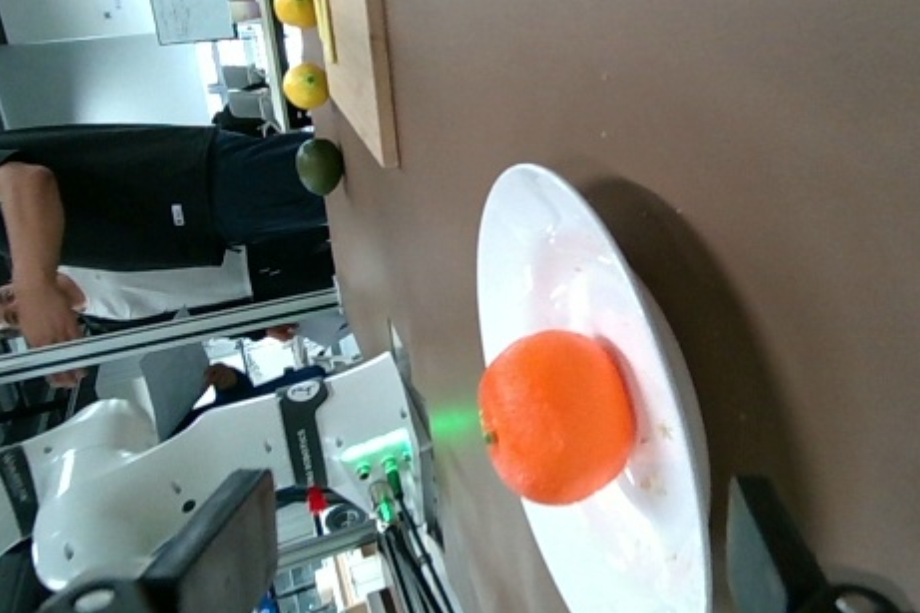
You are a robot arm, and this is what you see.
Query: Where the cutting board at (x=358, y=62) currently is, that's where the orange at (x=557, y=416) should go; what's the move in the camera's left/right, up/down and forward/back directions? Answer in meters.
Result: Left: 0.203 meters, up: 0.233 meters, forward: 0.464 meters
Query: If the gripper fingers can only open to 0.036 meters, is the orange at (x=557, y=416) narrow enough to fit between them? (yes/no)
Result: No
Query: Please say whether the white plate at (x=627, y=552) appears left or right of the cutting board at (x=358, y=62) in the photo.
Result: Right
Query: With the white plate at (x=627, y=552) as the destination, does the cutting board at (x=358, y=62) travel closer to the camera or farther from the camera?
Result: Closer
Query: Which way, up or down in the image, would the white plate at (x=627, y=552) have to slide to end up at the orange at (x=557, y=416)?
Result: Up
